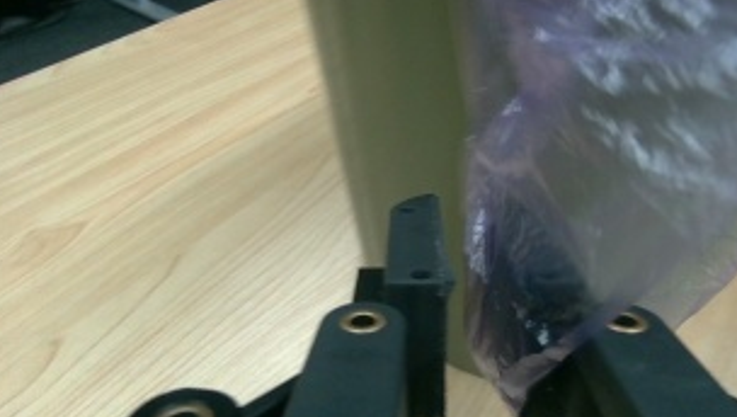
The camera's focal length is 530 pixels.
In the depth comparison of the spot at pixel 175,309 and the spot at pixel 583,374, the closer one is the spot at pixel 583,374.
In camera coordinates, the spot at pixel 667,231 has a depth of 70 millimeters.
The depth of the spot at pixel 216,296 exceeds that of the spot at pixel 583,236 by 190 millimeters.
